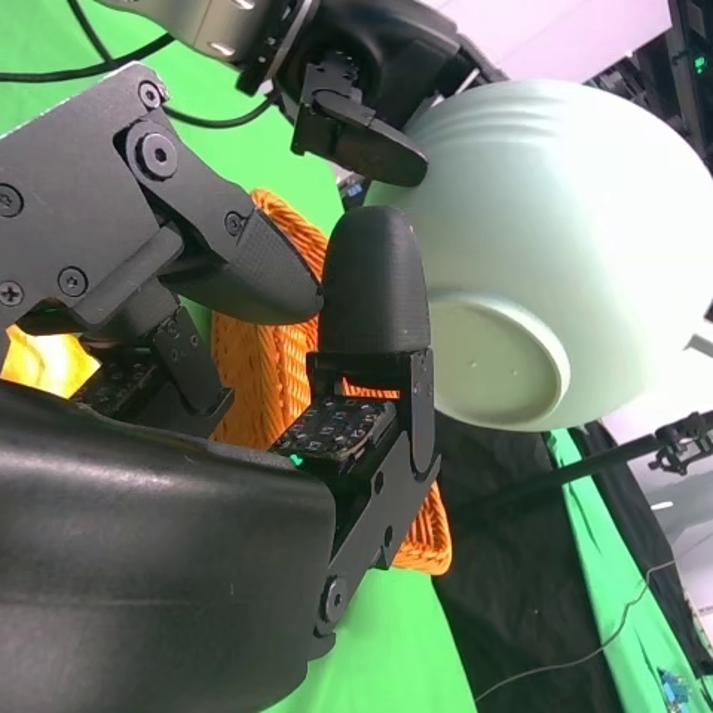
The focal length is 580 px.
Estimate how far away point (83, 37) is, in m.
0.518
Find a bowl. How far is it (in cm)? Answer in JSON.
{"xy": [560, 284], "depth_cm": 24.9}
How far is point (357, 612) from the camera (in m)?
0.435
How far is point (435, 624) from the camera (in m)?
0.529
